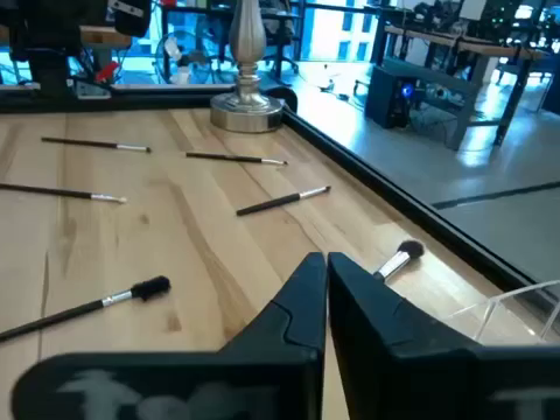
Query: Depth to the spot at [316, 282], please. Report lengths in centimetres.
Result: 8.3 cm
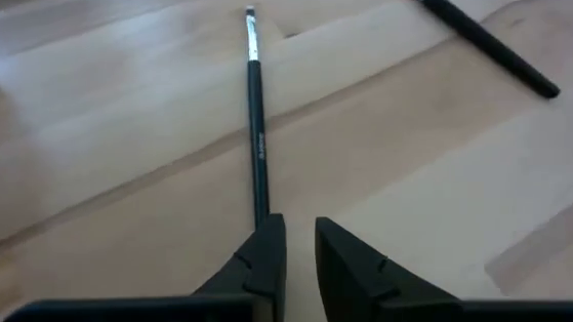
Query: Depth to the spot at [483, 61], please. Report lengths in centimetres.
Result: 17.6 cm
